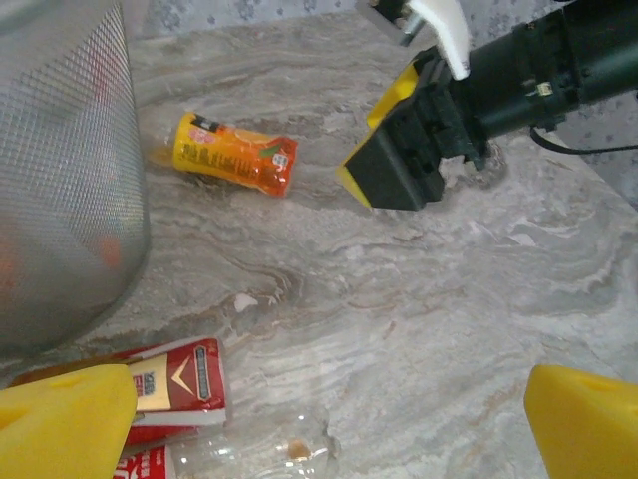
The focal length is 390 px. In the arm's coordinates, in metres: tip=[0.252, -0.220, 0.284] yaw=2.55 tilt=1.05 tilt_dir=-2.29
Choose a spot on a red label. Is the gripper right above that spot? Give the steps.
Red label: at (147, 464)
Spot straight below the gripper: (257, 466)
Error right in the image ≈ -0.074 m
Error up in the image ≈ -0.004 m
Image right, in the arm's axes = (cos(yaw), sin(yaw)) = (cos(2.55), sin(2.55)) = (-0.830, 0.558)
Image up, in the arm's axes = (-sin(yaw), cos(yaw)) = (-0.558, -0.830)
Move = error right × image right + error up × image up = -0.074 × (-0.830, 0.558) + (-0.004) × (-0.558, -0.830) = (0.064, -0.038) m
Target = tip + move = (0.252, -0.220) + (0.064, -0.038) = (0.316, -0.258) m
Length of the move = √(0.064² + (-0.038)²) = 0.074 m
Lined up (within 0.02 m)? 0.074 ≥ 0.02, so no
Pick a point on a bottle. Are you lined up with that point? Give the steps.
Bottle: at (249, 159)
Spot straight below the gripper: (257, 466)
Error right in the image ≈ -0.038 m
Error up in the image ≈ 0.270 m
Image right, in the arm's axes = (cos(yaw), sin(yaw)) = (cos(2.55), sin(2.55)) = (-0.830, 0.558)
Image up, in the arm's axes = (-sin(yaw), cos(yaw)) = (-0.558, -0.830)
Move = error right × image right + error up × image up = -0.038 × (-0.830, 0.558) + 0.270 × (-0.558, -0.830) = (-0.119, -0.245) m
Target = tip + move = (0.252, -0.220) + (-0.119, -0.245) = (0.133, -0.465) m
Length of the move = √((-0.119)² + (-0.245)²) = 0.272 m
Lined up (within 0.02 m)? 0.272 ≥ 0.02, so no
